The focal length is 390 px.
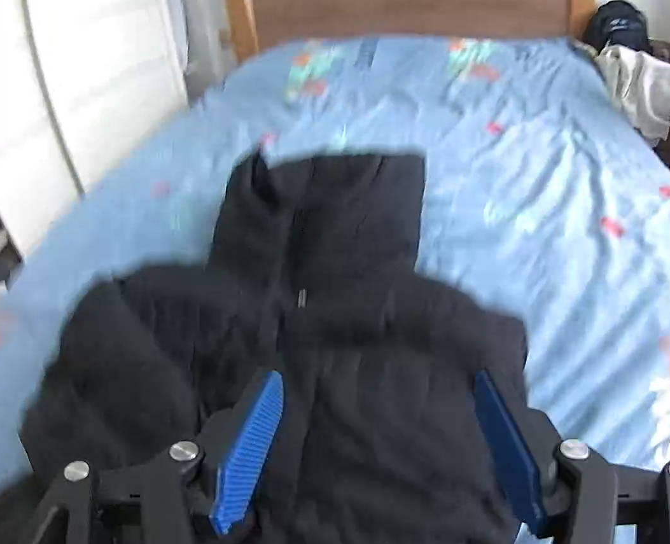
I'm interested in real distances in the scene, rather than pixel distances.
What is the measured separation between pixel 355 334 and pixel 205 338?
0.17 metres

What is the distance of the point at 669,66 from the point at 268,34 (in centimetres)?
163.3

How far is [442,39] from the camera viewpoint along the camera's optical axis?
3.993ft

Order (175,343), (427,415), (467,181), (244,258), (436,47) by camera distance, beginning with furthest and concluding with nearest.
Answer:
(436,47)
(467,181)
(244,258)
(175,343)
(427,415)

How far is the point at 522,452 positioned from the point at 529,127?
87.7cm

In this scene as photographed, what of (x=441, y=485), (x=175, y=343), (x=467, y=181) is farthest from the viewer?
(x=467, y=181)

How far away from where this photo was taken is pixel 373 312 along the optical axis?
0.36 meters

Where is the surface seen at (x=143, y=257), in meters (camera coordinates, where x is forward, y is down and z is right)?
(0.599, -0.024, -0.320)

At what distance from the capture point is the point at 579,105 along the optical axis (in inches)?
34.59

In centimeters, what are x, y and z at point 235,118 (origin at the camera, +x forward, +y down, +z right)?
(110.2, -46.1, -31.1)

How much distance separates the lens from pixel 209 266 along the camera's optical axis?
496 mm

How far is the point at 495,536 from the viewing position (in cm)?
18.9

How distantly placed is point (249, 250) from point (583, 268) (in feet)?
1.39

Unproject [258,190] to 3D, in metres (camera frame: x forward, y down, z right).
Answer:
(0.518, -0.109, -0.105)

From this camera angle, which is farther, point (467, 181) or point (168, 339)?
point (467, 181)

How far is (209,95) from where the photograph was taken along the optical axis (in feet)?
4.34

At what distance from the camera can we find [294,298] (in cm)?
43.1

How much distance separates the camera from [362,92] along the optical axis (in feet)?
3.55

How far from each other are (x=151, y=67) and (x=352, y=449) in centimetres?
170.9

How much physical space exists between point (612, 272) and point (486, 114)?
586 millimetres

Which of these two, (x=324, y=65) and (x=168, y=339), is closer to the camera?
(x=168, y=339)

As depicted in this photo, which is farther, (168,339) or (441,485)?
(168,339)

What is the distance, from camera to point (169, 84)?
4.968 feet
